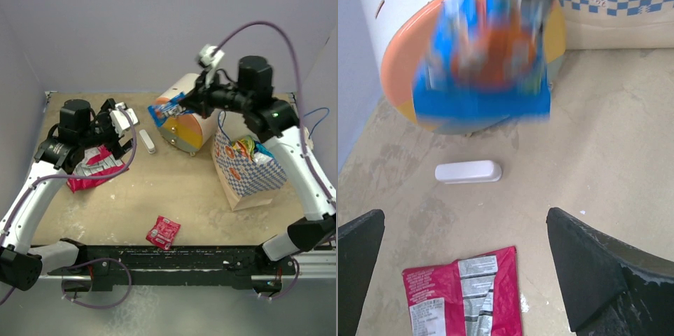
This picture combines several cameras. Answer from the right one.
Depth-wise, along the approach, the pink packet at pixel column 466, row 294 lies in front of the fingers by 53mm.
